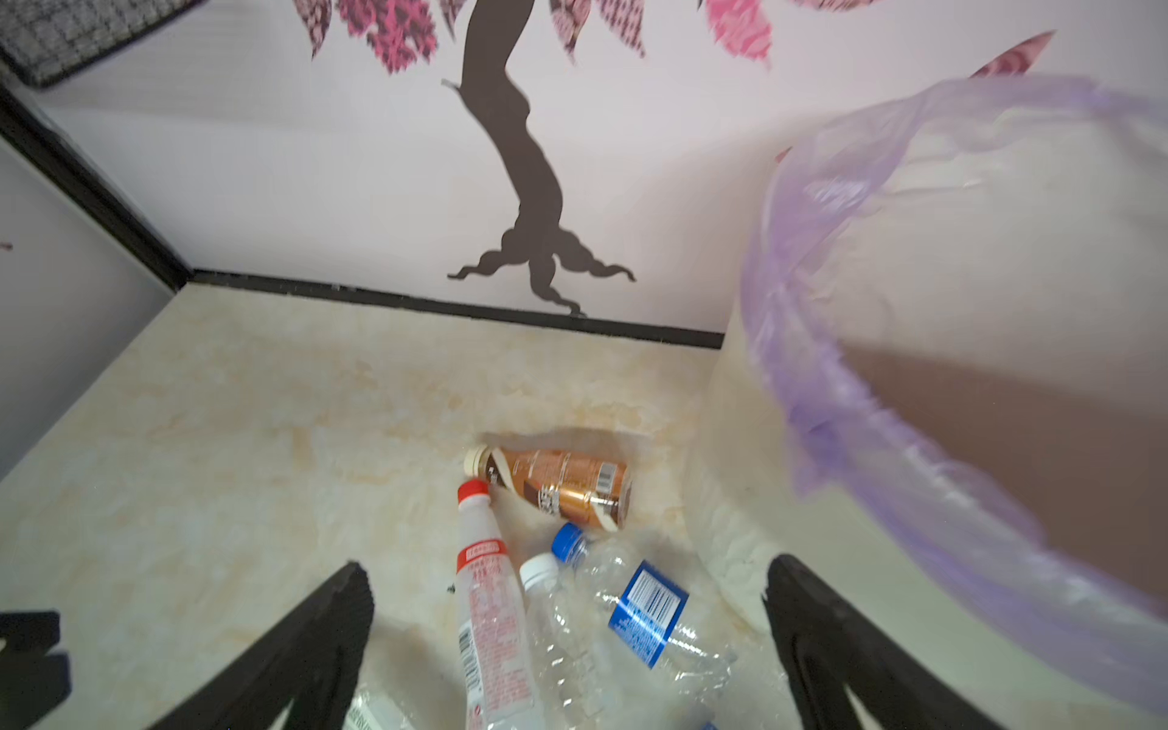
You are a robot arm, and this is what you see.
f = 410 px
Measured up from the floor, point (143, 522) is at 0.0cm.
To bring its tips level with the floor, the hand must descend 30.9cm.
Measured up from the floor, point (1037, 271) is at 21.8cm.
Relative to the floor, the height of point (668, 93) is 24.7cm.
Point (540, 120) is 22.1cm above the floor.
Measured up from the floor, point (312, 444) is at 0.0cm.
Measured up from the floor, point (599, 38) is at 28.5cm.
